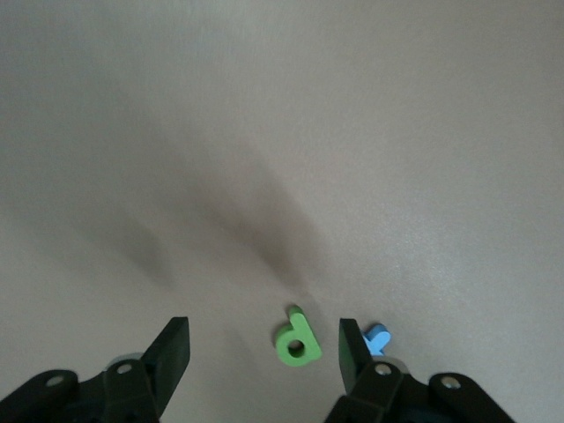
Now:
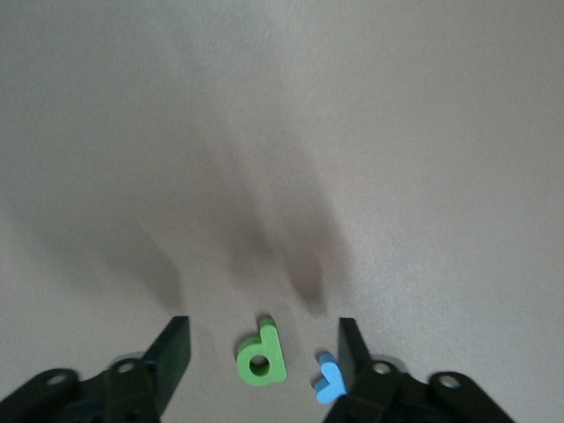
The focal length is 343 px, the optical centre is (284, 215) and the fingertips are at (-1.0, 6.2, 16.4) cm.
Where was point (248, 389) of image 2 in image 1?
[290, 370]
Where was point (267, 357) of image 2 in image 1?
[302, 341]
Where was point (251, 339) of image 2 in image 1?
[285, 328]
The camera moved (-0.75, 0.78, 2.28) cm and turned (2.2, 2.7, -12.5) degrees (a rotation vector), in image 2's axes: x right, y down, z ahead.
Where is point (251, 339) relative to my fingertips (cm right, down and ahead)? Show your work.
Same point in image 1: (285, 328)
Lens distortion: small
With the camera's turn undone = (285, 328) rotated by (-2.2, -2.7, 12.5) degrees = (243, 339)
Disparity in x = 243 - 251 = -8 px, too small to triangulate
Depth by eye: about 17.5 cm
Right of the camera = (x - centre x) * depth / focal length = (251 - 284) * 17.5 / 343 = -1.7 cm
Down from the camera = (y - centre y) * depth / focal length = (339 - 215) * 17.5 / 343 = 6.3 cm
From the fingertips = (right, down, depth) - fingertips = (-1.7, 6.3, 17.5) - (-1.0, 6.2, 16.4) = (-0.7, 0.1, 1.1) cm
Between the fingers? maybe
